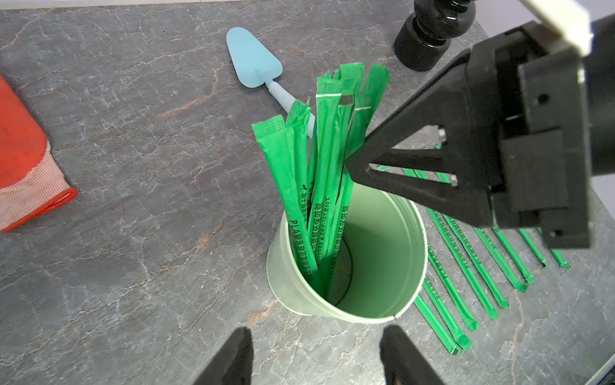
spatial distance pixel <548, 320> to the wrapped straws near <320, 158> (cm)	44.2
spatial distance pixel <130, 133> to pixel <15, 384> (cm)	24.6
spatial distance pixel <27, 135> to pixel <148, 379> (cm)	27.9
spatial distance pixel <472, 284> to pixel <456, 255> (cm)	4.1
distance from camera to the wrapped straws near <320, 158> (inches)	6.0
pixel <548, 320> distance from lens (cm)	36.4
